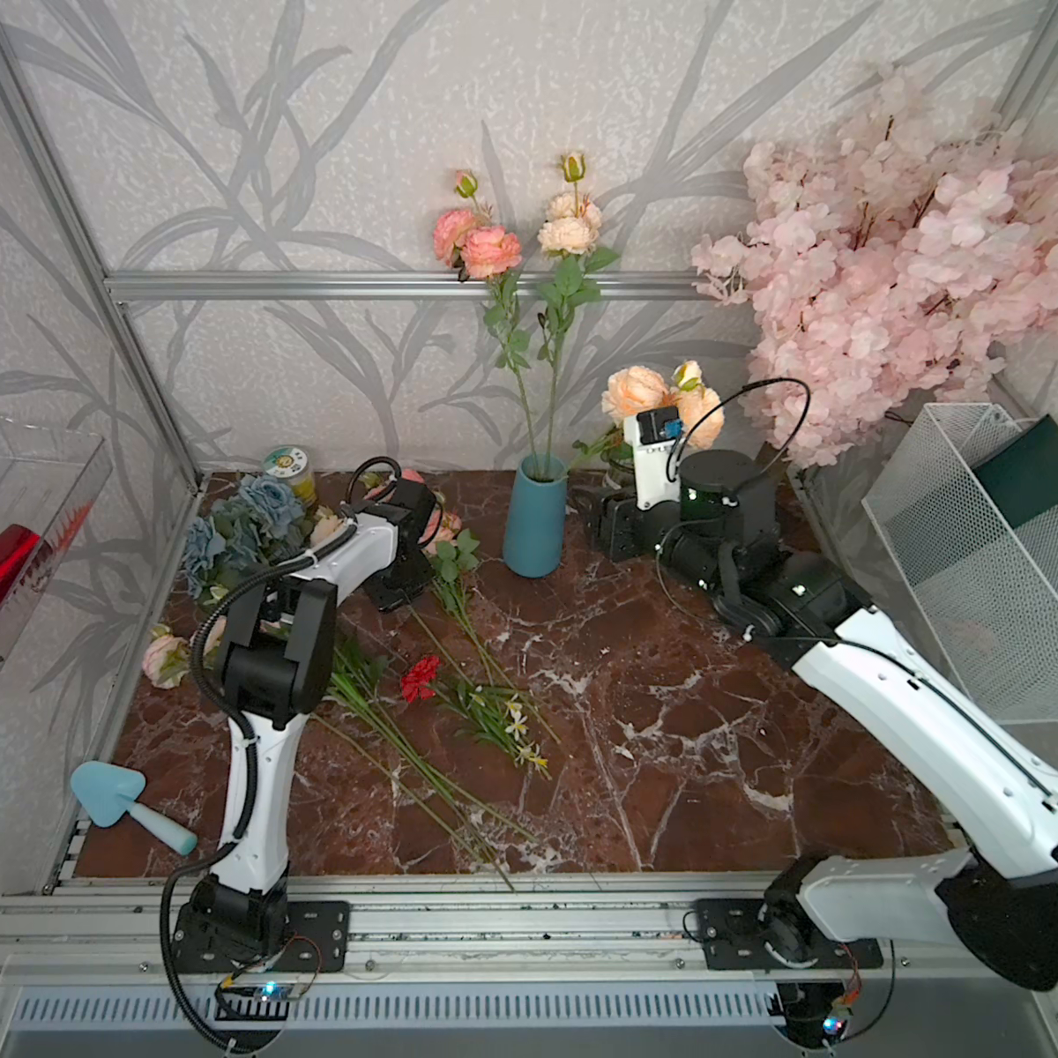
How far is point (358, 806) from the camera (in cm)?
85.1
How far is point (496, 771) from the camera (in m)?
0.879
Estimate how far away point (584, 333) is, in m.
1.054
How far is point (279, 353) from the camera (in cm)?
107.4
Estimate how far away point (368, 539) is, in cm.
72.7
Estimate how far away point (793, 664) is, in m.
0.495
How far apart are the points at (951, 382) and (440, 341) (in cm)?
71.1
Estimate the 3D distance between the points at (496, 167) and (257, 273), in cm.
38.1
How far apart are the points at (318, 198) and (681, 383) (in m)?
0.566
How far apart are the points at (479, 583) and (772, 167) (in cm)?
69.3
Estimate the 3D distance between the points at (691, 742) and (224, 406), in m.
0.936
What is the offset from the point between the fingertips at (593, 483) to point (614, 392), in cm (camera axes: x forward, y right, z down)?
3.8, 3.1, -10.8
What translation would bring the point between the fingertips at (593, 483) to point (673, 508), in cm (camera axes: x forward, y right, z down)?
-11.0, 5.3, 3.1
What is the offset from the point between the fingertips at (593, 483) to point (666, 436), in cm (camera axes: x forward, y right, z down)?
-12.2, 4.4, -3.3
